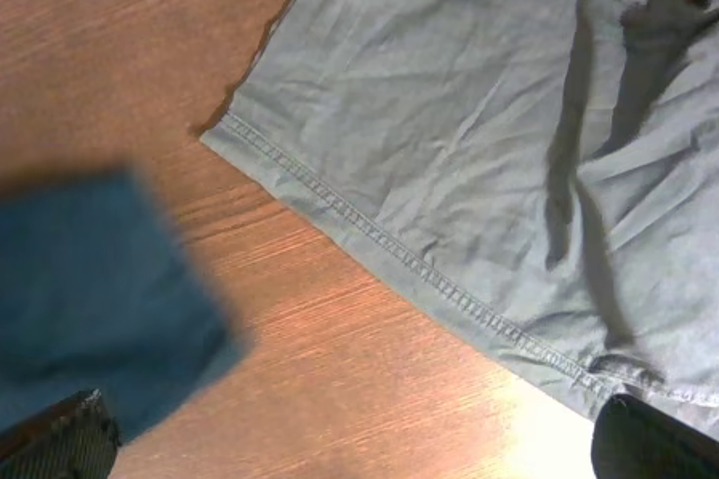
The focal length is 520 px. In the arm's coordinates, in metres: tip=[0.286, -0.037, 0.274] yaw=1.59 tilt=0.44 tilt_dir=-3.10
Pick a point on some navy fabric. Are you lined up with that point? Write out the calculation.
Navy fabric: pixel (28, 301)
Going straight down, the gripper lands at: (357, 282)
Gap right in the image ≈ -0.240 m
Gap up in the image ≈ -0.016 m
Image right, in the arm's axes = (cos(yaw), sin(yaw)) = (cos(1.59), sin(1.59)) = (-0.019, 1.000)
Image up, in the arm's axes = (-sin(yaw), cos(yaw)) = (-1.000, -0.019)
Move = gap right · image right + gap up · image up = -0.240 · (-0.019, 1.000) + (-0.016) · (-1.000, -0.019) = (0.021, -0.240) m
New position = tip + move = (0.286, -0.037) + (0.021, -0.240) = (0.307, -0.277) m
Length of the move = √(0.021² + (-0.240)²) = 0.241 m
Lined up (within 0.02 m)? 0.241 ≥ 0.02, so no
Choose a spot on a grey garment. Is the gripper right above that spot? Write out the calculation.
Grey garment: pixel (554, 119)
Going straight down, the gripper lands at: (357, 282)
Gap right in the image ≈ 0.136 m
Gap up in the image ≈ 0.116 m
Image right, in the arm's axes = (cos(yaw), sin(yaw)) = (cos(1.59), sin(1.59)) = (-0.019, 1.000)
Image up, in the arm's axes = (-sin(yaw), cos(yaw)) = (-1.000, -0.019)
Move = gap right · image right + gap up · image up = 0.136 · (-0.019, 1.000) + 0.116 · (-1.000, -0.019) = (-0.119, 0.134) m
New position = tip + move = (0.286, -0.037) + (-0.119, 0.134) = (0.167, 0.097) m
Length of the move = √((-0.119)² + 0.134²) = 0.179 m
Lined up (within 0.02 m)? 0.179 ≥ 0.02, so no
